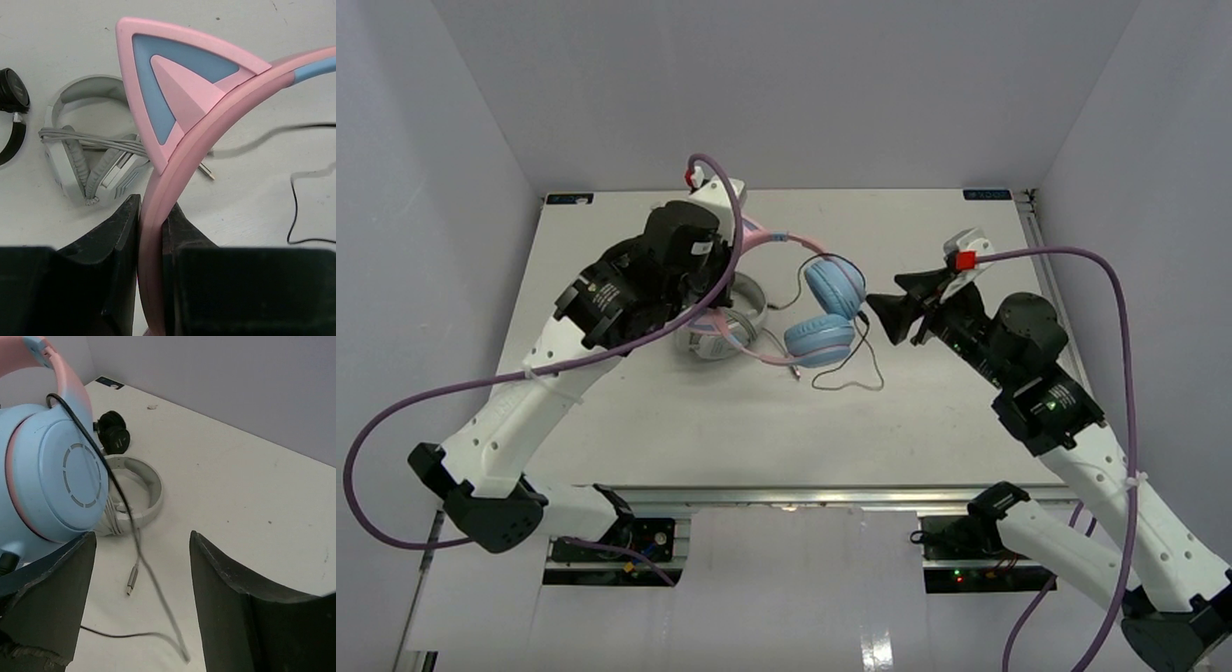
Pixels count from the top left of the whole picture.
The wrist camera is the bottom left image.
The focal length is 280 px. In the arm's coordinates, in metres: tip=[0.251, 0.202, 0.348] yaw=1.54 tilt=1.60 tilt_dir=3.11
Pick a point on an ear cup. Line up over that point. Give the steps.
Ear cup: pixel (41, 483)
Going straight down, the gripper lands at: (166, 664)
Offset right in the picture ≈ -0.039 m
Offset up in the picture ≈ 0.001 m
Picture right, in the arm's axes = (cos(yaw), sin(yaw)) = (cos(1.54), sin(1.54)) = (0.031, 1.000)
Picture up, in the arm's axes = (-sin(yaw), cos(yaw)) = (-1.000, 0.031)
Move = offset right · picture right + offset up · picture up = -0.039 · (0.031, 1.000) + 0.001 · (-1.000, 0.031) = (-0.002, -0.039) m
Target = tip + move = (0.251, 0.202) + (-0.002, -0.039) = (0.249, 0.163) m
Distance to move = √((-0.002)² + (-0.039)²) = 0.039 m
Lined up to begin with (within 0.02 m)? 0.039 ≥ 0.02, so no
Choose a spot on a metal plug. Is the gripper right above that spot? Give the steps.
Metal plug: pixel (132, 579)
Going straight down, the gripper lands at: (166, 664)
Offset right in the picture ≈ -0.055 m
Offset up in the picture ≈ 0.126 m
Picture right, in the arm's axes = (cos(yaw), sin(yaw)) = (cos(1.54), sin(1.54)) = (0.031, 1.000)
Picture up, in the arm's axes = (-sin(yaw), cos(yaw)) = (-1.000, 0.031)
Move = offset right · picture right + offset up · picture up = -0.055 · (0.031, 1.000) + 0.126 · (-1.000, 0.031) = (-0.128, -0.051) m
Target = tip + move = (0.251, 0.202) + (-0.128, -0.051) = (0.123, 0.151) m
Distance to move = √((-0.128)² + (-0.051)²) = 0.138 m
Lined up (within 0.02 m)? 0.138 ≥ 0.02, so no
